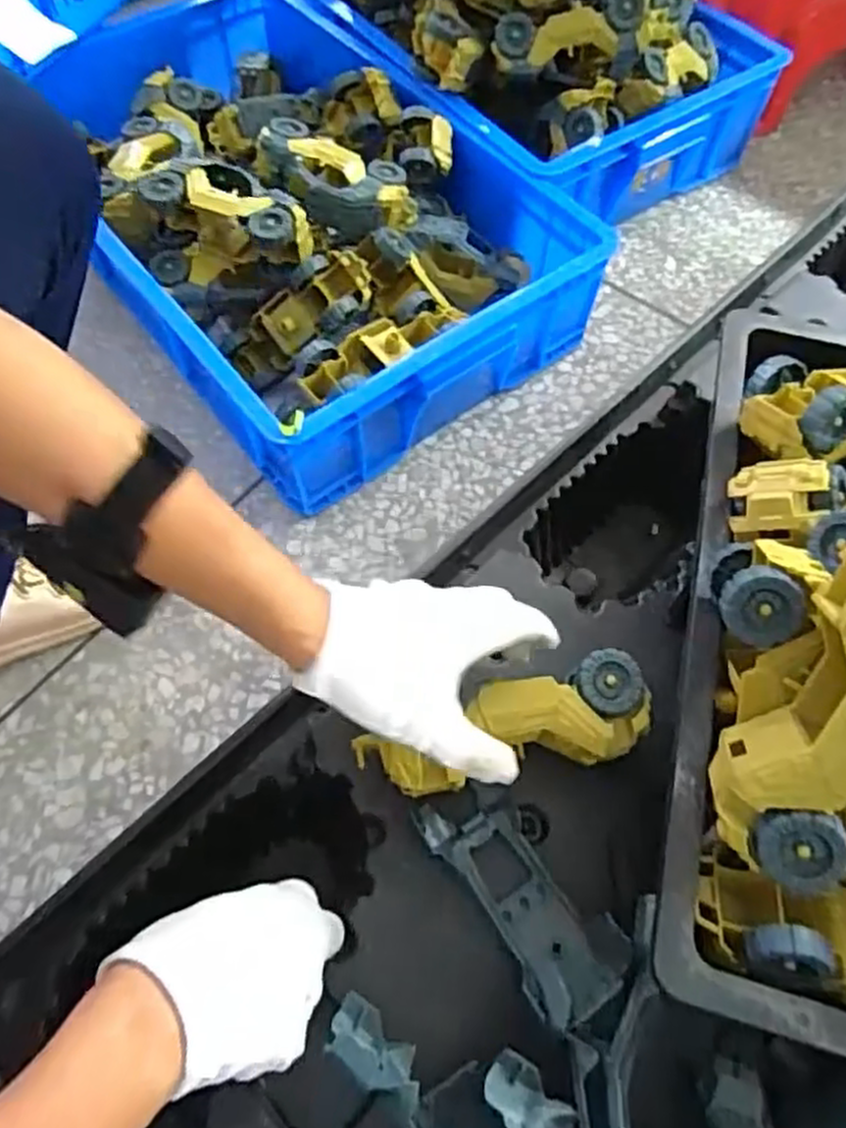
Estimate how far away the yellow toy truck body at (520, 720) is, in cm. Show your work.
Endpoints: (357, 764), (644, 679)
Physical size ≈ 17.7 cm
Apparent size = √((644 - 357)² + (764 - 679)²) = 299 px
Focal length ≈ 750 px
Distance = focal length · physical size / apparent size = 750 · 17.7 / 299 = 44.4 cm
